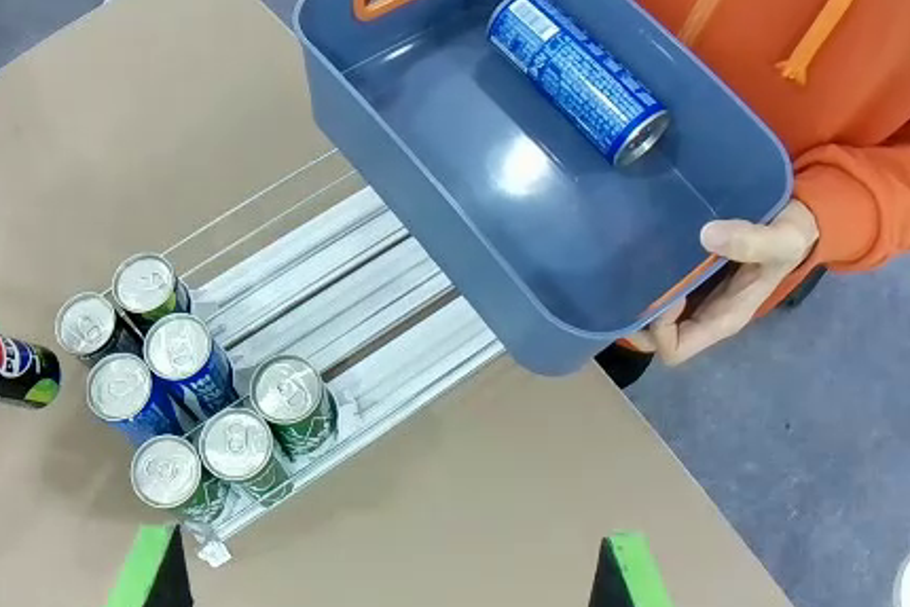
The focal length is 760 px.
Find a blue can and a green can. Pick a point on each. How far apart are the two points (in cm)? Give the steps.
Blue can: at (128, 400), depth ≈ 53.1 cm
Green can: at (290, 396), depth ≈ 53.1 cm
Gap in the image plane ≈ 12.0 cm
Depth gap = 53.1 - 53.1 = 0.0 cm
Distance = √(gap in the image plane² + depth gap²) = √(12.0² + 0.0²) = 12.0 cm
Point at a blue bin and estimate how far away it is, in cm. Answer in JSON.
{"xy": [570, 248], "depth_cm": 49.6}
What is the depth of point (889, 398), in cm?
157.8
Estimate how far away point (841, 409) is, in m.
1.58
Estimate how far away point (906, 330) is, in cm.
163.3
